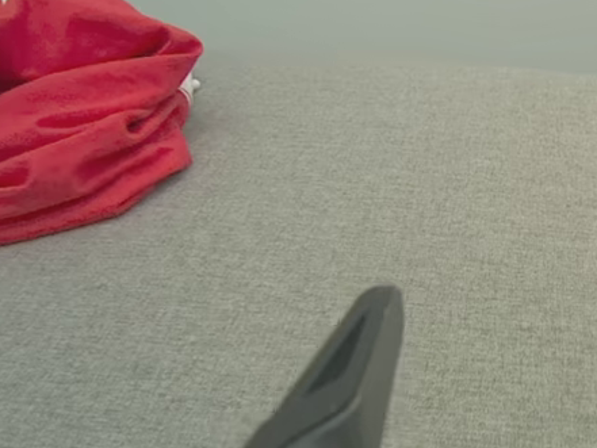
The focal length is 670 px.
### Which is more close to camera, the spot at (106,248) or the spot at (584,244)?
the spot at (584,244)

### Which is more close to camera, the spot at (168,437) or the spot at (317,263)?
the spot at (168,437)

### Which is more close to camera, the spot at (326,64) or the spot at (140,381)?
the spot at (140,381)

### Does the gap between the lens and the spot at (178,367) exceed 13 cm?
yes

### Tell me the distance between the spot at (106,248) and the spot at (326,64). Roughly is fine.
23 cm

